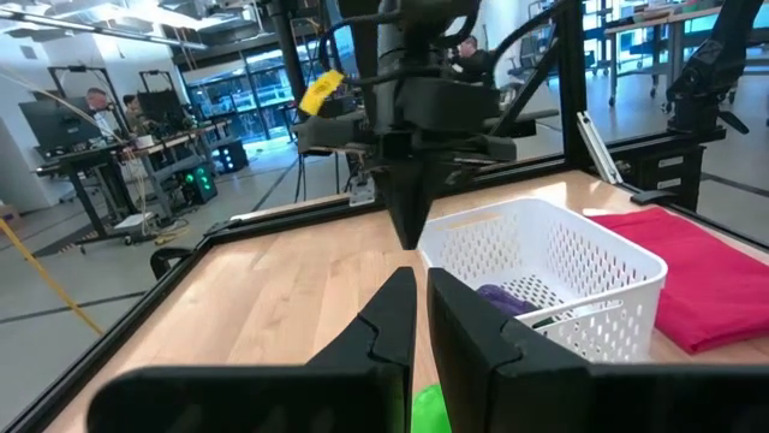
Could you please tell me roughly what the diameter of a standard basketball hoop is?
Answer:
About 46 cm (18 inches)
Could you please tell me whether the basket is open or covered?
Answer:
Open at the top
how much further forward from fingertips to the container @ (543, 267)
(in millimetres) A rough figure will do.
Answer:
roughly 286 millimeters
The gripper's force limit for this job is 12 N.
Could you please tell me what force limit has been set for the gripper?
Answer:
The gripper's force limit is set to 12 N.
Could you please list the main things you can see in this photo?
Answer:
There is a white basket, a red cloth, a wooden tabletop, black robot arms, and desks with monitors and people in the background.
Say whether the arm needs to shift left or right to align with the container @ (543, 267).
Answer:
right
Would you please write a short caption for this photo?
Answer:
A robot gripper's view across a wooden work table in a busy, bright workspace.
